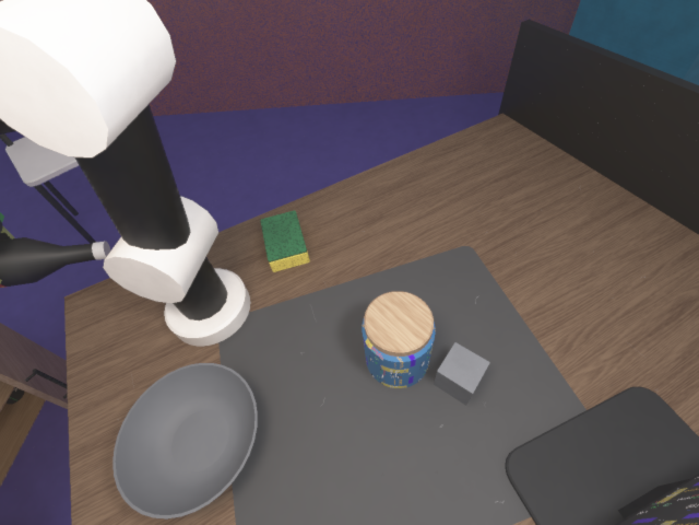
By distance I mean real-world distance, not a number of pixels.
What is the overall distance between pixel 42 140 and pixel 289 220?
399mm

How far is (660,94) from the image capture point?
56.7 cm

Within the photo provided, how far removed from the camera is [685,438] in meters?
0.42

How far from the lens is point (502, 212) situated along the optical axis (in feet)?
2.20

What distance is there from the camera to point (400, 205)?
70.6cm

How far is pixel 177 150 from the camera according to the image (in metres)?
2.40

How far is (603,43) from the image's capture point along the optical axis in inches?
58.48

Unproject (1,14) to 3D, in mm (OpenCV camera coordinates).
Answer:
(-207, -147, 218)

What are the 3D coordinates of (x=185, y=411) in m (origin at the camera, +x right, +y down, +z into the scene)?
(-0.221, 0.201, 0.493)

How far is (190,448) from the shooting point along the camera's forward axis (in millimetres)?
465

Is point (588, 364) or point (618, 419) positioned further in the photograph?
point (588, 364)

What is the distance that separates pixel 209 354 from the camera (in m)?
0.55

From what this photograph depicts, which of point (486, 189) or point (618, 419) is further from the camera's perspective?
point (486, 189)

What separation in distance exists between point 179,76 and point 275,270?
2.44 metres

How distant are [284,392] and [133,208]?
0.30 metres

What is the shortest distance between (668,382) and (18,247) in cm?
95.1

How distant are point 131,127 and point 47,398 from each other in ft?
3.61

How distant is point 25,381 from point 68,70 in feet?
3.66

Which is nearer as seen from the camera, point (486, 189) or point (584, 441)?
point (584, 441)

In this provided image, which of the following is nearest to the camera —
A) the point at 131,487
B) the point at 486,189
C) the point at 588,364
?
the point at 131,487

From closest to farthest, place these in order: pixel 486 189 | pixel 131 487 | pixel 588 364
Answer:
pixel 131 487, pixel 588 364, pixel 486 189

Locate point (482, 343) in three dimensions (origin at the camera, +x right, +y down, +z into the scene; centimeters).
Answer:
(18.8, 11.6, 52.0)

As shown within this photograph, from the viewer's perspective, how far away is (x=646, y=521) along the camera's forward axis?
25.1 cm
